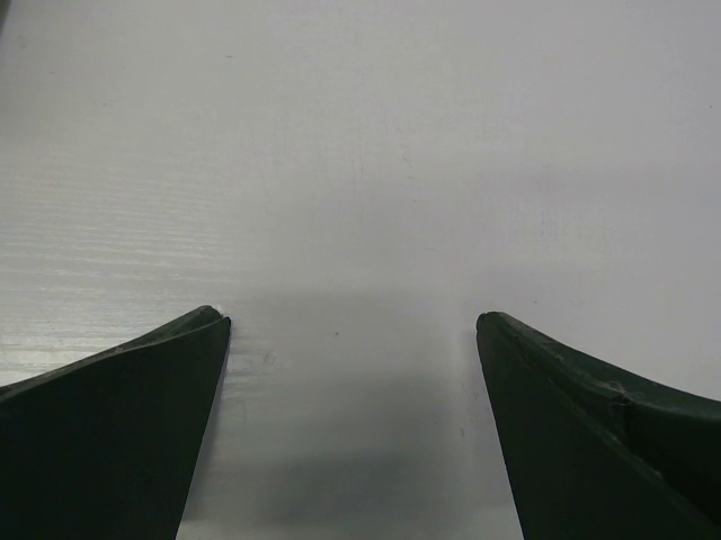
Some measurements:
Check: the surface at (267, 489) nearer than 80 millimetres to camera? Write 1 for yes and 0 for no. 0
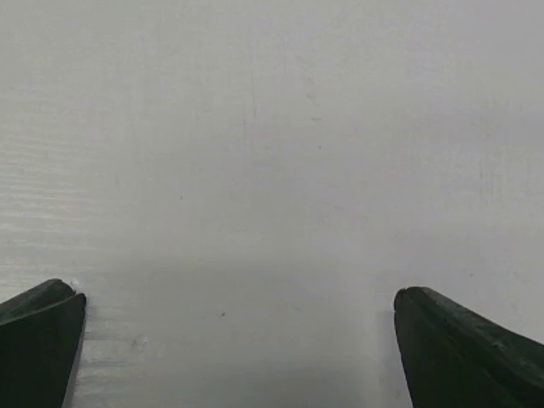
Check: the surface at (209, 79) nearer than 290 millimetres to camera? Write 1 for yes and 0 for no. 1
